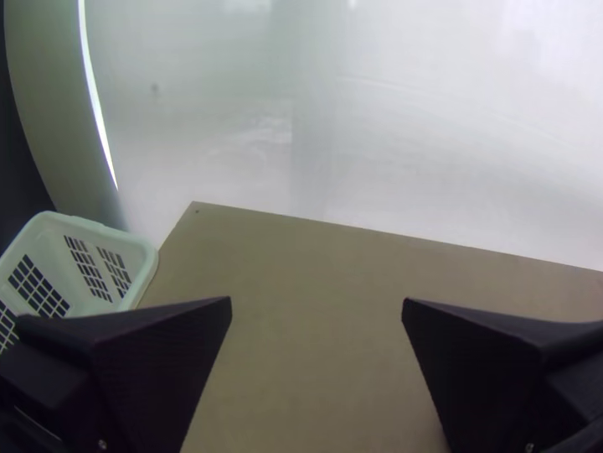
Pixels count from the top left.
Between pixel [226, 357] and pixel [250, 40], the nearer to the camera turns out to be pixel [226, 357].
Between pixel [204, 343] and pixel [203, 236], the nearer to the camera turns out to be pixel [204, 343].
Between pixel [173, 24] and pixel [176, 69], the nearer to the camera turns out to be pixel [173, 24].
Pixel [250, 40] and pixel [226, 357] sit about 48.4cm from each other.
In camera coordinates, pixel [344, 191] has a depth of 58.4cm.
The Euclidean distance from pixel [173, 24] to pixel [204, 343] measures 57.2cm.
